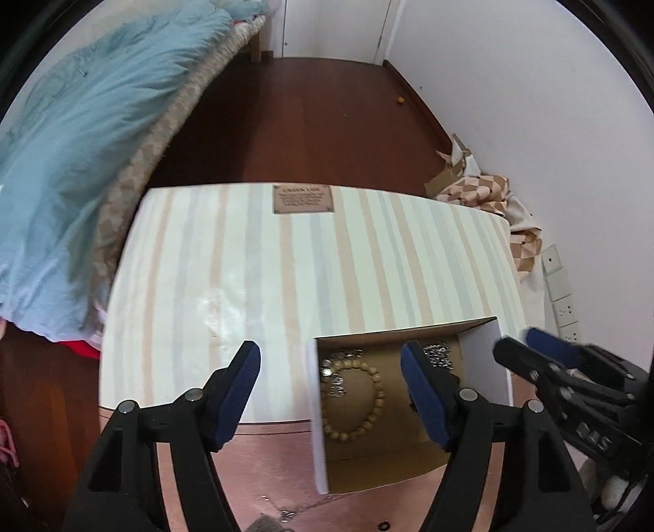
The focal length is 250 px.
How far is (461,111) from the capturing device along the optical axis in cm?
91.5

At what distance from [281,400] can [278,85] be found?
1.693 meters

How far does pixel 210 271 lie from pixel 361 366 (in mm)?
188

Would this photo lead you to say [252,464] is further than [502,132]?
No

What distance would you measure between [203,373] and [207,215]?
0.612 feet

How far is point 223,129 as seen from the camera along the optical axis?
994 millimetres

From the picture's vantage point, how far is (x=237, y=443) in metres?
0.191

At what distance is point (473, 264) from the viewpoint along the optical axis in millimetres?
306

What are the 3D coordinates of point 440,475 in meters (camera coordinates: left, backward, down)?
(-0.126, -0.194, 0.222)

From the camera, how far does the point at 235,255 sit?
266 mm

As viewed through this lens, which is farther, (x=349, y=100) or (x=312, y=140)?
(x=349, y=100)

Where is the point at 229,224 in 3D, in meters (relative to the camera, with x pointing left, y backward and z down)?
(0.118, -0.280, -0.064)

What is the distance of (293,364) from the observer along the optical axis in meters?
0.230

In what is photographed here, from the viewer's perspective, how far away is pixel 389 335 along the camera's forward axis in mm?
194

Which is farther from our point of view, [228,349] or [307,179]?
[307,179]

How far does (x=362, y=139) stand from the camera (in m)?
1.068

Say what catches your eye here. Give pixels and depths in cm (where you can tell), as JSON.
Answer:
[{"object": "pink mat", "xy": [278, 471], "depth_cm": 18.5}, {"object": "white cardboard box", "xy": [320, 430], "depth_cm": 14.8}, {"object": "bed", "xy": [74, 135]}, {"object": "striped cloth", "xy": [286, 266], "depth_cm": 26.9}, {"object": "thin silver chain", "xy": [337, 379]}, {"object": "heavier silver chain", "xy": [438, 353]}]

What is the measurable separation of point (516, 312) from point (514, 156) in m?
0.774
